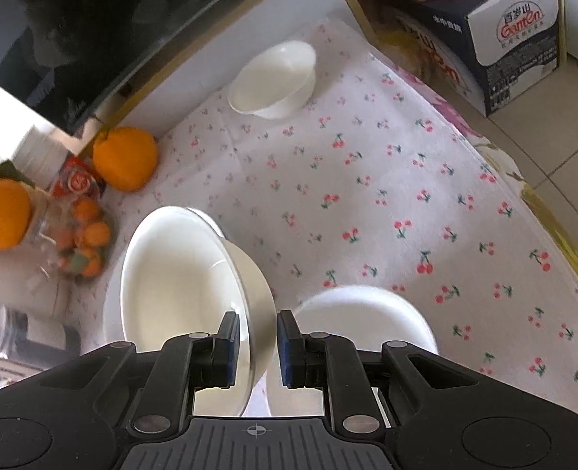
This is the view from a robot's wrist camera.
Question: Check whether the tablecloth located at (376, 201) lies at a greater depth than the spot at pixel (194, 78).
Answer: no

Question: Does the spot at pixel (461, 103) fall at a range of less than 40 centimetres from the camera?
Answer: no

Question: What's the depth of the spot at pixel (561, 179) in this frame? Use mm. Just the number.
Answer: 483

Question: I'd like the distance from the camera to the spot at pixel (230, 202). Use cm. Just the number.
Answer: 38.3

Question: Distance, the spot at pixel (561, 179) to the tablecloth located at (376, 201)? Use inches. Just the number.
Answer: 17.8

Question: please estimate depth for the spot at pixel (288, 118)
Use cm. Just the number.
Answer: 39.4

